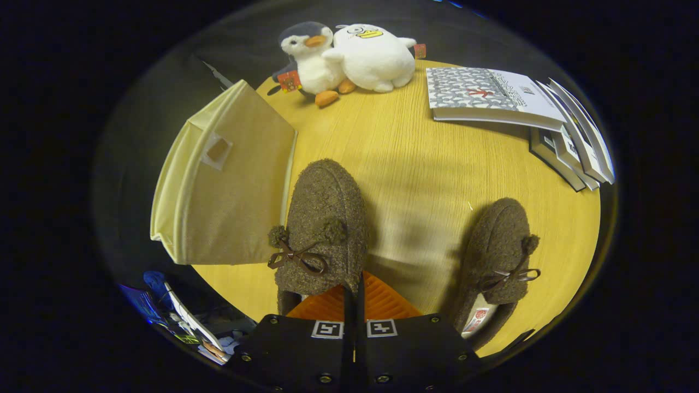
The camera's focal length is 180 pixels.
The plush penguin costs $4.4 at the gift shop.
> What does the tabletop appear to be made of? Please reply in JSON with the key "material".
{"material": "wood"}
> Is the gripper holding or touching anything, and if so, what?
Apparently a fuzzy brown shoe
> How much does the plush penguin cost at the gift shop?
The plush penguin costs $4.4 at the gift shop.
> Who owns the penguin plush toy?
Can't tell from the photo
> Compute the depth of the round wooden table at x=403, y=158 in camera coordinates. No need to be exact.
approximately 10 inches
